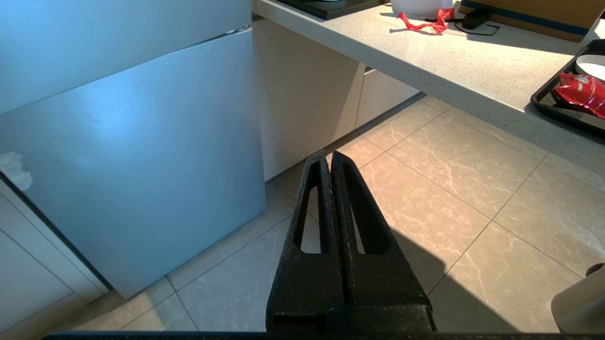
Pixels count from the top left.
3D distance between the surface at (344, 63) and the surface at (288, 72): 29 cm
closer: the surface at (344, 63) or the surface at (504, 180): the surface at (344, 63)
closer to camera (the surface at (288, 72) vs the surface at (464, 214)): the surface at (288, 72)
